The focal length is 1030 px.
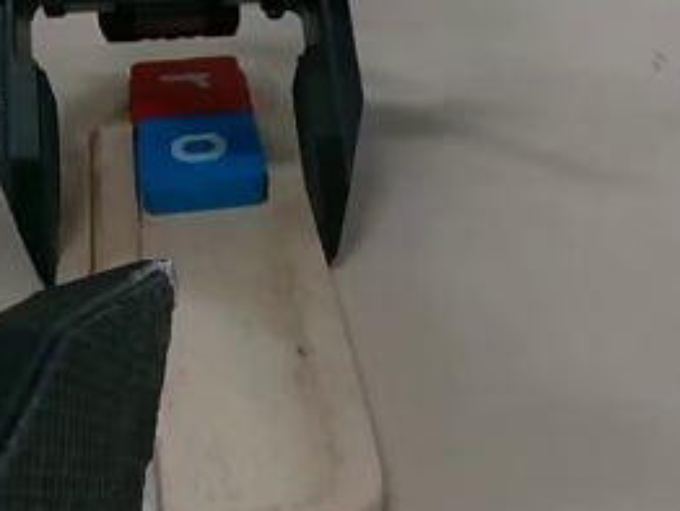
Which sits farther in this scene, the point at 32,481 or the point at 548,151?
the point at 548,151

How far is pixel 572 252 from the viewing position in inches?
9.75

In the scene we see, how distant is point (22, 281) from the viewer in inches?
9.38

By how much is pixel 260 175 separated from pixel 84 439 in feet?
0.578

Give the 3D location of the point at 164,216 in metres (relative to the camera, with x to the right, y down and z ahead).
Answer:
(-0.041, -0.010, 0.250)

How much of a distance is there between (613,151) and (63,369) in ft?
0.760

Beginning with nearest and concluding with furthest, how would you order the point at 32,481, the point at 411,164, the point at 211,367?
the point at 32,481 → the point at 211,367 → the point at 411,164

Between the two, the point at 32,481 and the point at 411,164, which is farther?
the point at 411,164

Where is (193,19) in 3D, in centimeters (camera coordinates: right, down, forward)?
(-3.7, -6.0, 26.0)

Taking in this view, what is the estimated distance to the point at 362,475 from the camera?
19.4cm

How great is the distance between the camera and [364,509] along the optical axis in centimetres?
18.9

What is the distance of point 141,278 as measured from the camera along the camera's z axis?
9.4 cm

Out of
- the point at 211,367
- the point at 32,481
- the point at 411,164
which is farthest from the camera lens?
the point at 411,164

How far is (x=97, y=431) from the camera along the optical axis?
0.269 feet

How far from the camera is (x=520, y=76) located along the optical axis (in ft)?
1.031

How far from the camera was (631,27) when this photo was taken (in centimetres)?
34.4

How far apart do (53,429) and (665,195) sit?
0.223 m

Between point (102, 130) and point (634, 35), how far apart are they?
17.9cm

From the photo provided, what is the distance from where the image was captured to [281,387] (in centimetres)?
21.0

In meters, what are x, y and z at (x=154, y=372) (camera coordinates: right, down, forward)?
(-0.017, 0.011, 0.097)

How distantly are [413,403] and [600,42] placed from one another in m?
0.175

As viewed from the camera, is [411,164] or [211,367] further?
[411,164]
